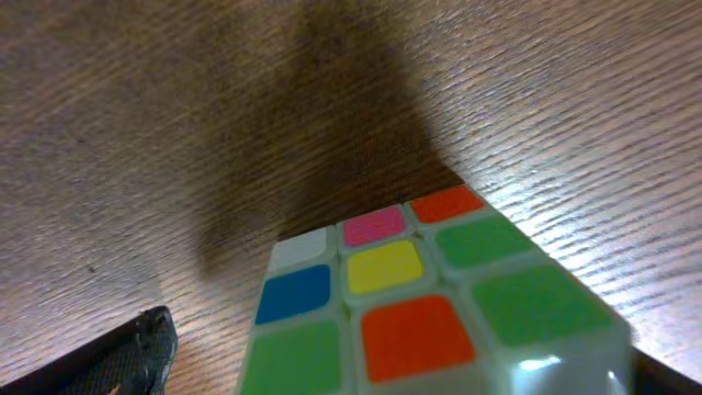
[request] Tell me the distance from the viewpoint to the surface at (665, 349).
A. 52.0 cm
B. 12.1 cm
C. 25.1 cm
D. 5.8 cm
[reply] B. 12.1 cm
[request] I want to know how far the surface at (56, 252) is from the camera.
A. 20.2 cm
B. 9.8 cm
C. 41.7 cm
D. 85.9 cm
[reply] B. 9.8 cm
[request] Measure how far the surface at (569, 103) and the surface at (448, 191) are from each other.
A. 3.7 cm
B. 2.3 cm
[reply] A. 3.7 cm
[request] Could you estimate how far the surface at (478, 246) is from the camera?
A. 3.8 cm
B. 7.1 cm
[reply] B. 7.1 cm
